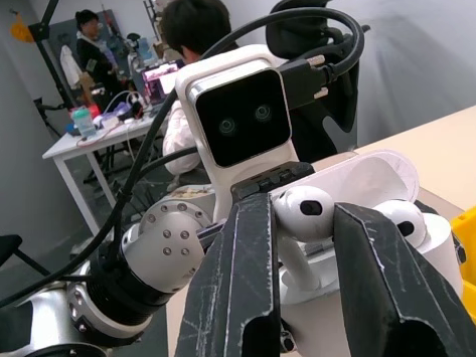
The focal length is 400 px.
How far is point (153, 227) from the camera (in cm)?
25.8
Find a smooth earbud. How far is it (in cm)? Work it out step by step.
Position in the image: (402, 212)
Endpoints: (388, 201), (425, 236)
Size in the image = sqrt((425 - 388)^2 + (236 - 201)^2) = 51 px
Physical size ≈ 1.5 cm
Distance = focal length * physical size / size in the image = 400 * 1.5 / 51 = 11.8 cm
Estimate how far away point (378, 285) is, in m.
0.065
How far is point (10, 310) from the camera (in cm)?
27.4
